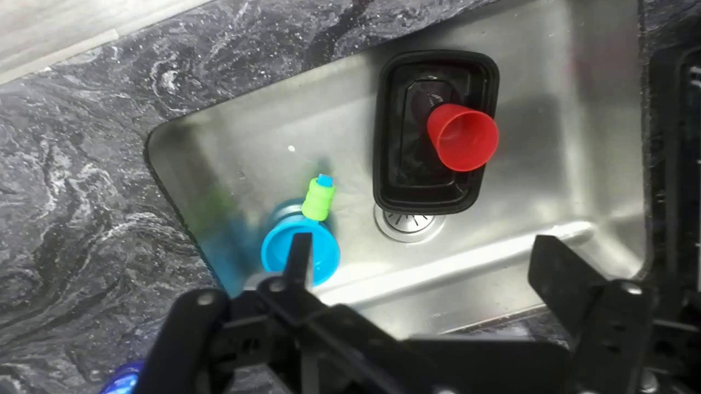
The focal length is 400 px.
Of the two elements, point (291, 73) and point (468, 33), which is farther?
point (468, 33)

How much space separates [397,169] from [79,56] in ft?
1.318

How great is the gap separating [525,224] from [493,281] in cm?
11.0

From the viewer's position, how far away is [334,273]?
680mm

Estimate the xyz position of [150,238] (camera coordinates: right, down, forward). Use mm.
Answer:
(-238, 48, 481)

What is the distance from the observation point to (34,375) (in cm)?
57.5

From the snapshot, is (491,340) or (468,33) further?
(468,33)

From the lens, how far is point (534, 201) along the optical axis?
63.3 centimetres

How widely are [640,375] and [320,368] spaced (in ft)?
0.218

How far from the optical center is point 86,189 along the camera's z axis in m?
0.446

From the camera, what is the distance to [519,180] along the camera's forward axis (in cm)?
61.8

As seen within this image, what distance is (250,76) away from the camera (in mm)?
392

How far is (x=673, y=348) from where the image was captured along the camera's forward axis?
0.112 meters

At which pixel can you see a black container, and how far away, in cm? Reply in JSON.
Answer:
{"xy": [433, 197], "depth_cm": 59.1}

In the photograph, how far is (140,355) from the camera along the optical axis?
565 mm

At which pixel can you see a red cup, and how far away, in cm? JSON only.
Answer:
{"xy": [466, 140], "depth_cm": 53.5}

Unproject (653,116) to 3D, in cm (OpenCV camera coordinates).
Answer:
(31.9, -8.6, 42.3)

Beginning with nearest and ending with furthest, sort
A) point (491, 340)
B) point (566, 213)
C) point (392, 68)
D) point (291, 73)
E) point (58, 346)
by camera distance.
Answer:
point (491, 340) → point (291, 73) → point (392, 68) → point (58, 346) → point (566, 213)

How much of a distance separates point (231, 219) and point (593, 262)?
20.70 inches
